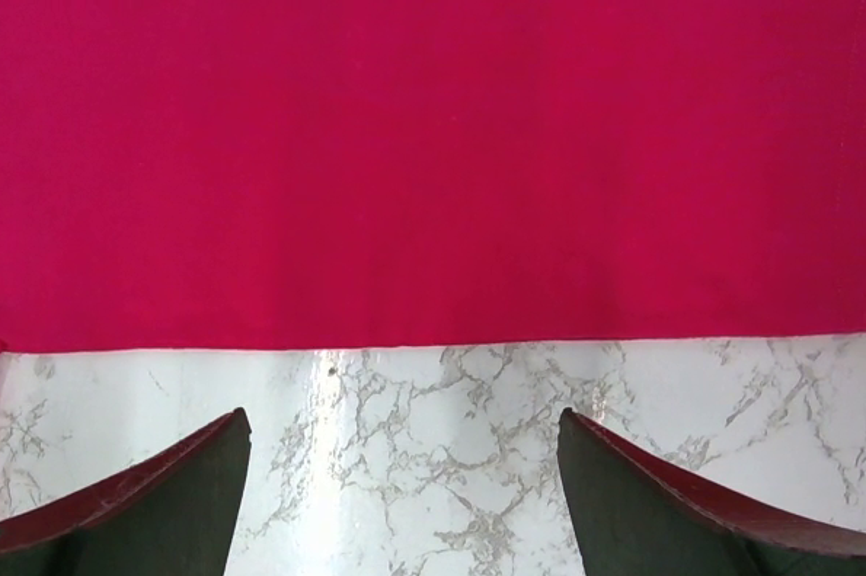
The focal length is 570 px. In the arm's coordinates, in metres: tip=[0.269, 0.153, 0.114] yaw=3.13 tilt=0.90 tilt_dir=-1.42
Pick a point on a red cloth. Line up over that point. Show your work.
Red cloth: pixel (239, 172)
Where the gripper would land: (452, 398)
Error right in the picture ≈ -0.097 m
Error up in the picture ≈ 0.105 m
Picture right, in the arm's axes = (cos(yaw), sin(yaw)) = (cos(3.13), sin(3.13)) = (-1.000, 0.012)
Picture up, in the arm's axes = (-sin(yaw), cos(yaw)) = (-0.012, -1.000)
Move = error right × picture right + error up × picture up = -0.097 × (-1.000, 0.012) + 0.105 × (-0.012, -1.000) = (0.096, -0.106) m
Goal = tip + move = (0.269, 0.153) + (0.096, -0.106) = (0.365, 0.047) m
Distance to move = √(0.096² + (-0.106)²) = 0.143 m
Lined up before moving (within 0.02 m)? 0.143 ≥ 0.02, so no
